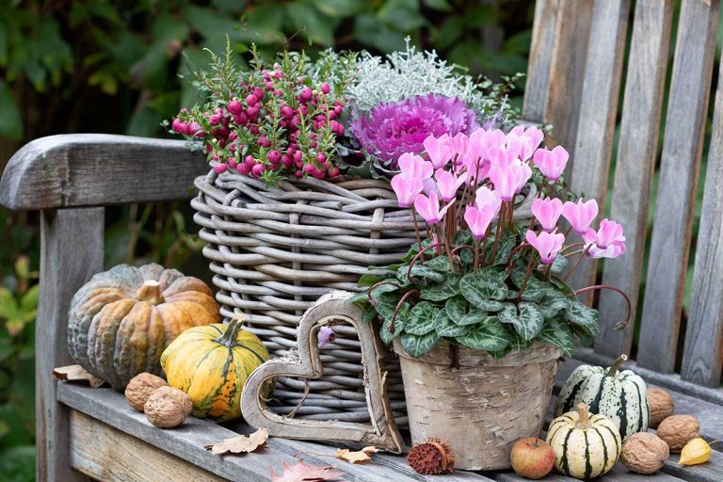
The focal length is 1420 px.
In this image, is the wicker heart ornament @ [314, 370] narrower than 0.2 feet?
(A) No (B) Yes
Answer: A
What's the 3D distance the wicker heart ornament @ [314, 370] to the white striped pumpkin @ [608, 395]?
(A) 0.9 feet (B) 0.4 feet
Answer: A
I need the width of the wicker basket @ [304, 269].
(A) 0.5 feet (B) 1.0 feet
Answer: B
What's the minimum gripper opening that fits around the birch bark pot @ [477, 399]?
(A) 0.7 feet (B) 0.2 feet (C) 0.4 feet (D) 0.1 feet
Answer: C
Before the grasp: does the red apple @ [532, 457] fit within a 0.06 feet grip aperture?
(A) Yes (B) No
Answer: B
Tell me the width of the walnut @ [644, 453] in the real world.
(A) 0.2 feet (B) 0.1 feet (C) 0.5 feet (D) 0.3 feet
Answer: B
